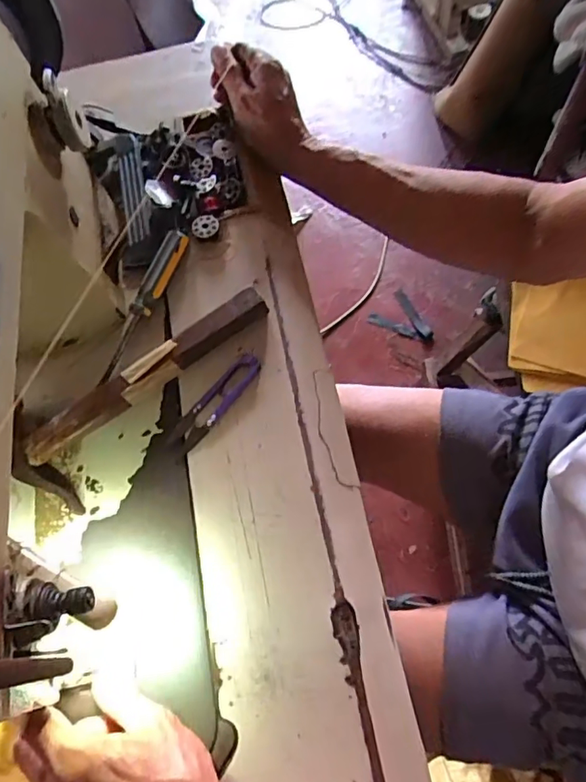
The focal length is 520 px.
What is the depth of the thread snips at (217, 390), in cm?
41.9
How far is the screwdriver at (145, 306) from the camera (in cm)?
45.2
